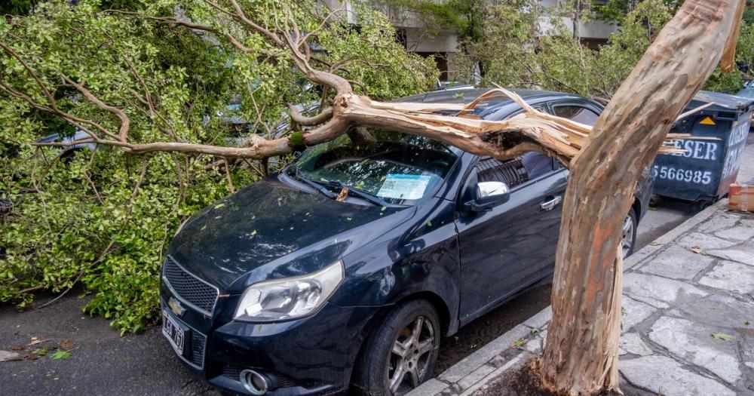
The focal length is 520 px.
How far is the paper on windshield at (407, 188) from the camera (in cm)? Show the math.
Endpoints: (381, 186), (427, 188)
True size ≈ 30.8 cm
Apparent size = √((427 − 381)² + (188 − 186)²) = 46 px
Depth = focal length × true size ÷ apparent size = 520 × 30.8 ÷ 46 = 348.2 cm
